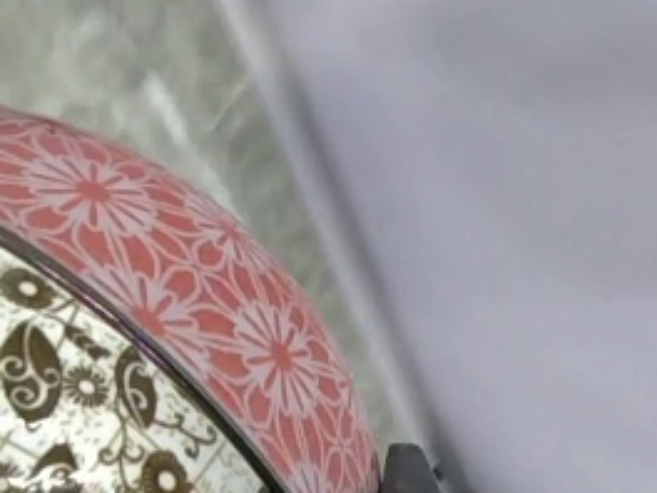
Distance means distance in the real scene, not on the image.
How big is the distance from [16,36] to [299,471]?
13.57 inches

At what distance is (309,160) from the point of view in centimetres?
45.9

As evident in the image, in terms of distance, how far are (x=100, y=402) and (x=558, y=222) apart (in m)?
0.214

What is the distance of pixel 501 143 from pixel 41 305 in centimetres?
22.2

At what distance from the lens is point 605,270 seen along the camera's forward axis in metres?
0.329

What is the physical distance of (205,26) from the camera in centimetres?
43.5

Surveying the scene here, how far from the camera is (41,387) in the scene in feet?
0.550

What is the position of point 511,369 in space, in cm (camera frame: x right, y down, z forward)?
(8.1, 5.4, 42.3)

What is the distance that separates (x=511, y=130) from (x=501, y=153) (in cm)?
1.5

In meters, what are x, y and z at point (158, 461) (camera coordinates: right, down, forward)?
(-0.029, 0.036, 0.164)

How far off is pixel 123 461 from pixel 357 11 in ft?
0.882

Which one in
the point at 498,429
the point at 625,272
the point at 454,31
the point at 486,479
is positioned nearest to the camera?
the point at 625,272

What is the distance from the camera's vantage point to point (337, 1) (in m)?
0.406

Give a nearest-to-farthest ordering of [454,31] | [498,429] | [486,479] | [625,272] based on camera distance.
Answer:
[625,272]
[454,31]
[498,429]
[486,479]

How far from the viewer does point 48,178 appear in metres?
0.108

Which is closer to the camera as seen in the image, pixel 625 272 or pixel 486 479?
pixel 625 272

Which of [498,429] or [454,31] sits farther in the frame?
[498,429]

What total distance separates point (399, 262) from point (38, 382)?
1.032ft

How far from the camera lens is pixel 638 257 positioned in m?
0.310

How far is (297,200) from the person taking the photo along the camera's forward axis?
45.5cm

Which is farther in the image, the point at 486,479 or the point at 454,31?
the point at 486,479

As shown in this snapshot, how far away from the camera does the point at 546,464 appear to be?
43.7 cm

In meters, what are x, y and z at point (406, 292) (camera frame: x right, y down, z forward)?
(0.039, 0.023, 0.481)
